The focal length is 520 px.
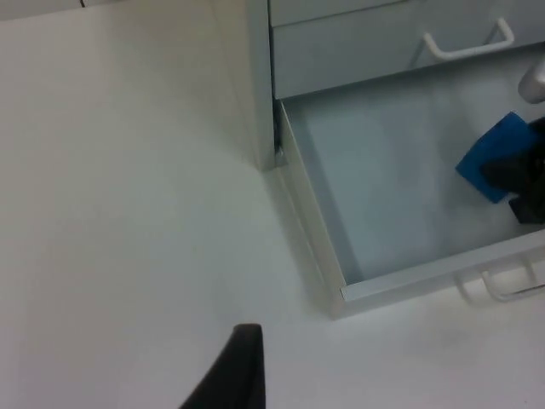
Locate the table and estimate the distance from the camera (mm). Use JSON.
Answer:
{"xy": [111, 214], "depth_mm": 495}

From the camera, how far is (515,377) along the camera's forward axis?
41.8 centimetres

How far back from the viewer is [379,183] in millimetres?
493

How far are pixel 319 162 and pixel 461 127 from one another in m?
0.15

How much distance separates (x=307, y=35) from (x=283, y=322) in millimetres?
230

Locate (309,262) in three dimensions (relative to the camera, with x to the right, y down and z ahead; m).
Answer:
(0.030, 0.043, 0.468)

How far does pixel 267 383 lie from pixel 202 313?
8.1 cm

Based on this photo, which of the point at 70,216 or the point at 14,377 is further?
the point at 70,216

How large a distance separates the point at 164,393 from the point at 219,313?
0.247ft

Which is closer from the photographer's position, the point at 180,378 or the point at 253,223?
the point at 180,378

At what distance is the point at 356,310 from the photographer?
43.7 centimetres

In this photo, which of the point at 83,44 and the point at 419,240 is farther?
the point at 83,44

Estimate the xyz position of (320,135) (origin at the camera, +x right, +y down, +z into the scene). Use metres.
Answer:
(0.044, -0.076, 0.509)

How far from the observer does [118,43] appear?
601 mm

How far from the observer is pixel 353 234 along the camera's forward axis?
472mm

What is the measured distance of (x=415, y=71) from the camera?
0.54 metres

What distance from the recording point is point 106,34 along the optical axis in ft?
2.00

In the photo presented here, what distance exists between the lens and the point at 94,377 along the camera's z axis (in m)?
0.42
